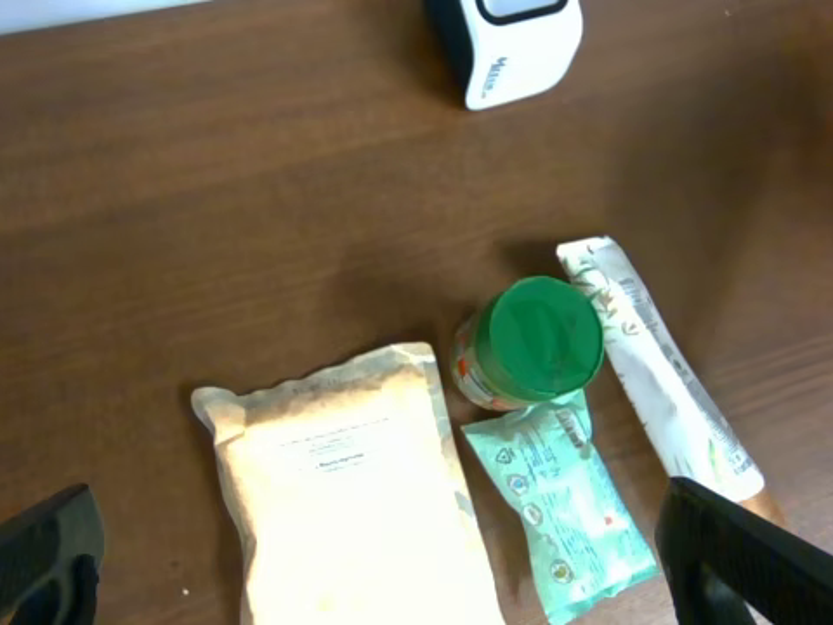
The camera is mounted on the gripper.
Query: Sweeping a vertical line from the image's left edge toward its right, would it reach the packet located at <341, 471> before the teal pouch located at <592, 558>? Format: JSON
Result: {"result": "yes"}
Query: To approach the packet located at <341, 471> from the side away from the teal pouch located at <592, 558>, do I come in from the left or right, in the camera view? Format: JSON
Result: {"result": "left"}
